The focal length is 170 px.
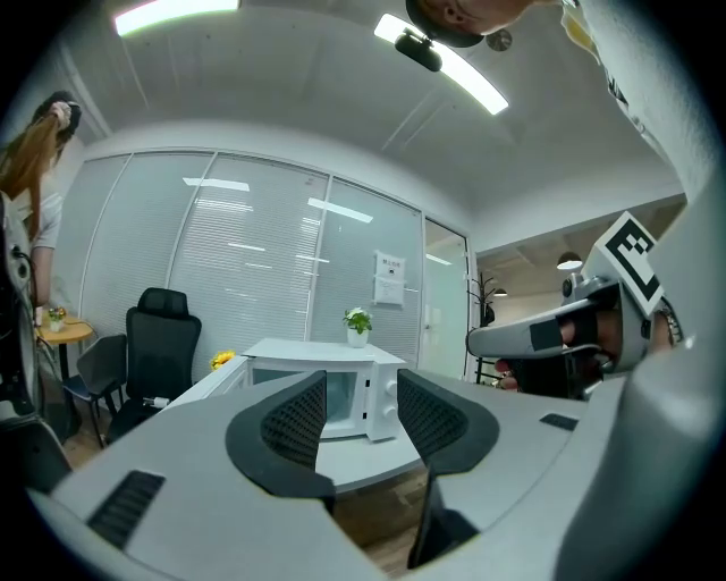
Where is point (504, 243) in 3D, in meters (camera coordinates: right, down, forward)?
(1.943, -0.618, 1.937)

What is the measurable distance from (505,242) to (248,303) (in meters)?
3.00

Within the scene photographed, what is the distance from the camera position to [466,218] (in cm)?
240.5

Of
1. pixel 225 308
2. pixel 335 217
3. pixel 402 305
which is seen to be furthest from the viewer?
pixel 402 305

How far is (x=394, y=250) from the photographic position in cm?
170.7

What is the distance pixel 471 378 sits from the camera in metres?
2.01

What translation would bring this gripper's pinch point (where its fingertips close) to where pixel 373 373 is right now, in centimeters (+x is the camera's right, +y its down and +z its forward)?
(2.1, 19.0, 34.5)

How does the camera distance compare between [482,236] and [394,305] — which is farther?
[482,236]

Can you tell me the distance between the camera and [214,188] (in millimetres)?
1036

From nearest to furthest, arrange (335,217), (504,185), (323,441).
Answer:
(323,441)
(335,217)
(504,185)

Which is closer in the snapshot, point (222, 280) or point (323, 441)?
point (323, 441)

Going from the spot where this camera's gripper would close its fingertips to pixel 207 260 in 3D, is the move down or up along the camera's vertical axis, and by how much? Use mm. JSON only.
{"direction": "up", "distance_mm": 258}

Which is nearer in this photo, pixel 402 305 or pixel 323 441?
pixel 323 441

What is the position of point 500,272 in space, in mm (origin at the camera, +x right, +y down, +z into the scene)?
(3367, -373, 3538)

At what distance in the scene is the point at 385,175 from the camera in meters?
1.79

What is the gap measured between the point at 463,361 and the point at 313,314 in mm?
2093

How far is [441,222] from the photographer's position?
82.63 inches

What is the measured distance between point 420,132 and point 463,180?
4.139 feet

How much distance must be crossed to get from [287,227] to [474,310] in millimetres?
2476

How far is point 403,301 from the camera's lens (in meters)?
1.68

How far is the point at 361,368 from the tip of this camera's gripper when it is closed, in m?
0.39

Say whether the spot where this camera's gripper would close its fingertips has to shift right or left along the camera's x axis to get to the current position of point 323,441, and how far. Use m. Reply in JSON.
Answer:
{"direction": "left", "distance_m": 0.125}

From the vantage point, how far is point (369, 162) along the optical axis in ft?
5.65

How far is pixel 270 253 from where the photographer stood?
1.21 meters

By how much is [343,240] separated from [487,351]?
1.47 metres

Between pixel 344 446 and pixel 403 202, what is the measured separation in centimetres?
210.3

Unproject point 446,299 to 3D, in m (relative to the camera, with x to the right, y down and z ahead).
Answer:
(1.046, 0.138, 2.035)
